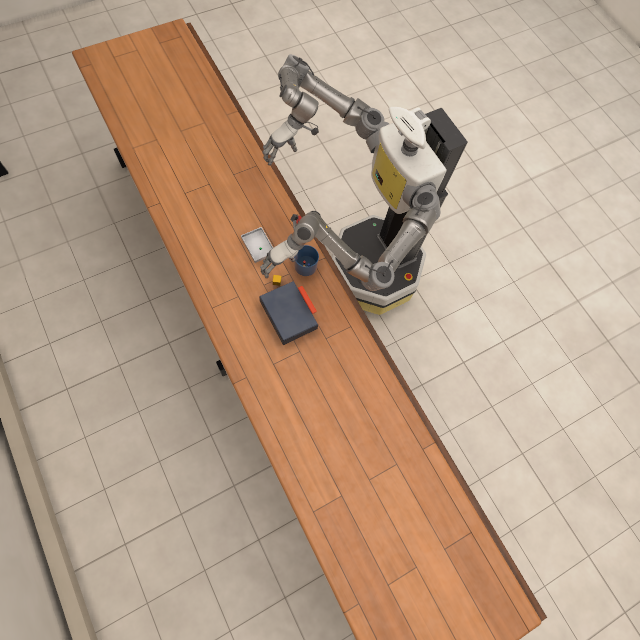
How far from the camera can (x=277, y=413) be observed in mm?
1971

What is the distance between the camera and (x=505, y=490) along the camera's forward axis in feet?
9.18

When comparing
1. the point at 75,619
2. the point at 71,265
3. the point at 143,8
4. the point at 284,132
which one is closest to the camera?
the point at 284,132

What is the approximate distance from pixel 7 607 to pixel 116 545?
58.2 centimetres

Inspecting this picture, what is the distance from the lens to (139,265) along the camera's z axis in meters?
3.13

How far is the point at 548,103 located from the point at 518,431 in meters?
2.54

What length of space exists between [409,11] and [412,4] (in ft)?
0.29

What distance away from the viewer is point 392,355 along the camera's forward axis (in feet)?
9.96

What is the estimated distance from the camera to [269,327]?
2.10 m

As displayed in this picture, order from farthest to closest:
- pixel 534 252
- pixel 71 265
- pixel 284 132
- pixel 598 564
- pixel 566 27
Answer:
pixel 566 27 > pixel 534 252 > pixel 71 265 > pixel 598 564 > pixel 284 132

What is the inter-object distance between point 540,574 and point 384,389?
59.52 inches

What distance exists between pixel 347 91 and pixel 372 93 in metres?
0.19

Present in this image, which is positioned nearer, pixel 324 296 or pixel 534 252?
pixel 324 296

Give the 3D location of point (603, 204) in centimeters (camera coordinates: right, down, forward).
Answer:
(197.9, -80.6, 354.9)

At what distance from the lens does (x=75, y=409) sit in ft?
9.17

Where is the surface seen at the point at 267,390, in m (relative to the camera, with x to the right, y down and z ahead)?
(-0.207, 0.277, 2.001)

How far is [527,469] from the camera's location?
112.10 inches

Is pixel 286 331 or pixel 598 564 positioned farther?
pixel 598 564

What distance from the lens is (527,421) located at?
9.670 ft

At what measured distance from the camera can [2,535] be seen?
2.23 meters

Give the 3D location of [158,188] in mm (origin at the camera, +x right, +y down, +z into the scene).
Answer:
(-731, -595, 2302)

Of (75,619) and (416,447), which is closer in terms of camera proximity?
(416,447)

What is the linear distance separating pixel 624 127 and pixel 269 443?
144.15 inches
